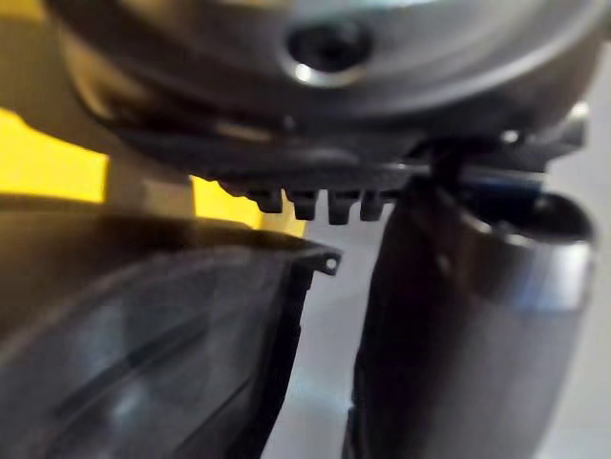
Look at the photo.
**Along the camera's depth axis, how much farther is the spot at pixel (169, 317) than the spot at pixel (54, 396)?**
About 1.0 inches.

